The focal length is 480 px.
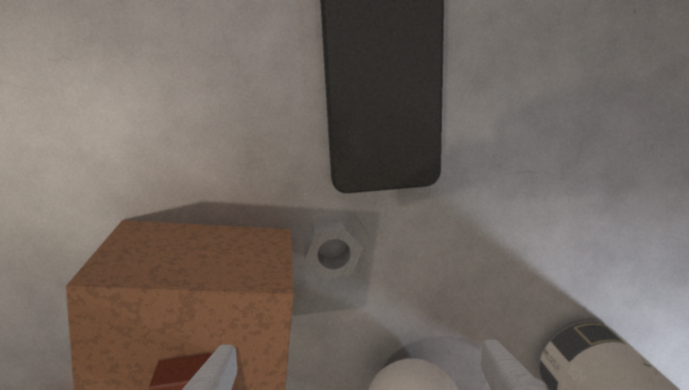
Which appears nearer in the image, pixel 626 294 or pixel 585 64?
pixel 585 64

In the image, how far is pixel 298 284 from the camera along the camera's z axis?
322 mm

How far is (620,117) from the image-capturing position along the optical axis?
0.313 m

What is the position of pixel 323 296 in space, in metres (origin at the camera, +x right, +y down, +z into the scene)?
(-0.014, 0.070, 0.328)

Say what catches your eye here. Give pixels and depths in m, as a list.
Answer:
- box (181, 303): 0.225 m
- phone (383, 92): 0.280 m

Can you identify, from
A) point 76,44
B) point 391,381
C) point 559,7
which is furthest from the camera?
point 391,381

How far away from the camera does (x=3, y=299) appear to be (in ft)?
0.985

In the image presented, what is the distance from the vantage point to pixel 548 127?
30.9cm

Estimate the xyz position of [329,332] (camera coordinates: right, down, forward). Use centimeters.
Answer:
(-1.1, 9.7, 33.8)

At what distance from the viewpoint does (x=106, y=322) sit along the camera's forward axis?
223 millimetres

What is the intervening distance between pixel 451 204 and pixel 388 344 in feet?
0.373

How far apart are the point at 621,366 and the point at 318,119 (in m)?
0.252

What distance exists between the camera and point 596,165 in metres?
0.322

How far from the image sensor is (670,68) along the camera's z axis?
1.004ft

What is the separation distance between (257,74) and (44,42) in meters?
0.114

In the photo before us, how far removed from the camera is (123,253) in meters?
0.251

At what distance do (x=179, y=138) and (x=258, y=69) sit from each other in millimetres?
62

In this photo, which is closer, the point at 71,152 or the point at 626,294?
the point at 71,152
